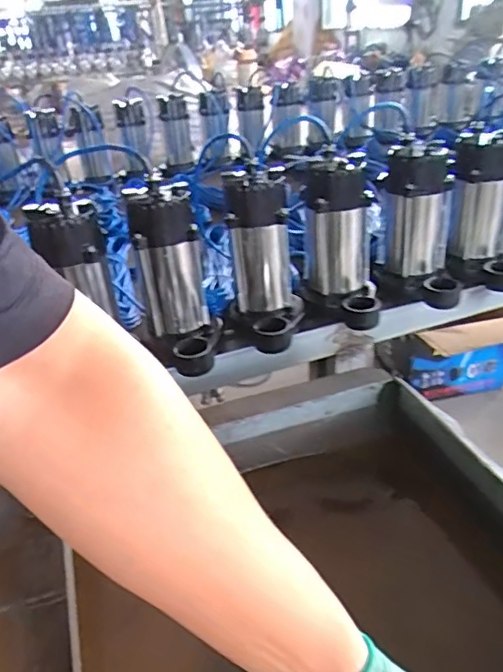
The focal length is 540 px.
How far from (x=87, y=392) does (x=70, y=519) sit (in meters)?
0.07

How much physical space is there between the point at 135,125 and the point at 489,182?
1.29m

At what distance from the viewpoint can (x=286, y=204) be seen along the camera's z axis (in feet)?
2.60

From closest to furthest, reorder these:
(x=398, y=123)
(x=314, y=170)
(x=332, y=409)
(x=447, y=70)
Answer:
(x=332, y=409)
(x=314, y=170)
(x=398, y=123)
(x=447, y=70)

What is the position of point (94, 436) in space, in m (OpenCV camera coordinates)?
(-0.077, 0.049, 0.265)

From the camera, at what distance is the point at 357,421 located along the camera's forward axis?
2.483ft

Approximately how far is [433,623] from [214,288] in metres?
0.58

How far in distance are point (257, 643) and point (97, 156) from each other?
5.602 ft

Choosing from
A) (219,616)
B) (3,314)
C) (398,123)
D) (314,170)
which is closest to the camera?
(3,314)

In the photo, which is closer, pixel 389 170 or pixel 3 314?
pixel 3 314

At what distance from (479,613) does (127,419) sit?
0.56 m

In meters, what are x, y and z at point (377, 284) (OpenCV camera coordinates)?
(0.213, -0.086, 0.916)

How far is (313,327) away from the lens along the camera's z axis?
857mm

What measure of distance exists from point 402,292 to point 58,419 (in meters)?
0.73

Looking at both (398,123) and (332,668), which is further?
(398,123)

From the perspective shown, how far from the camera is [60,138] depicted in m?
1.64

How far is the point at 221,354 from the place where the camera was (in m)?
0.81

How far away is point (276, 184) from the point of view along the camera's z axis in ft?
2.54

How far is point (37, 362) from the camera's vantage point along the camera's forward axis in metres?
0.26

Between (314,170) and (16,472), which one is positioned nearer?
(16,472)

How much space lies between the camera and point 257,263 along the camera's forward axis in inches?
31.98

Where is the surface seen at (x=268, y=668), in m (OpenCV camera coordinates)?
(0.010, 0.191, 0.310)

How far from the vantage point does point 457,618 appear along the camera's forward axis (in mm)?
642
